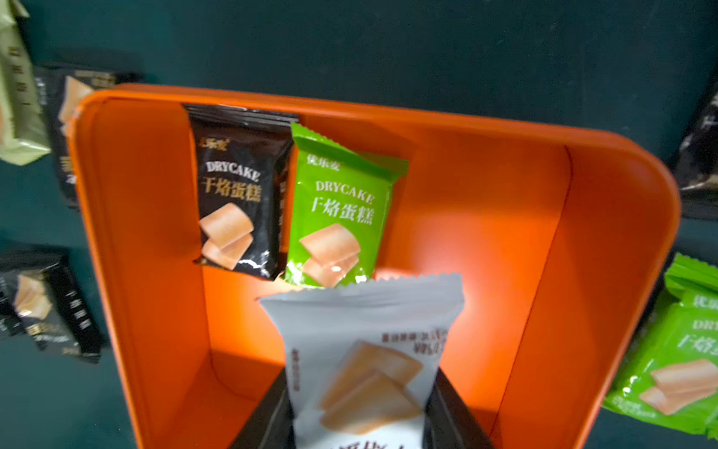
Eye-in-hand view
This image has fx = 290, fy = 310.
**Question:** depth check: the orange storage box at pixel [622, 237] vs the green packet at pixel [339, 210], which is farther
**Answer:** It would be the green packet.

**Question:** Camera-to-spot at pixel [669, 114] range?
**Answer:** It's about 11.8 cm away.

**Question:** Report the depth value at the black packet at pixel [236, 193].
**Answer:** Its depth is about 13.6 cm.

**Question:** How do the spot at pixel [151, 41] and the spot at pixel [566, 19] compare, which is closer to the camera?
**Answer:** The closer one is the spot at pixel [566, 19].

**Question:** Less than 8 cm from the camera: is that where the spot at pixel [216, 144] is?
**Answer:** no

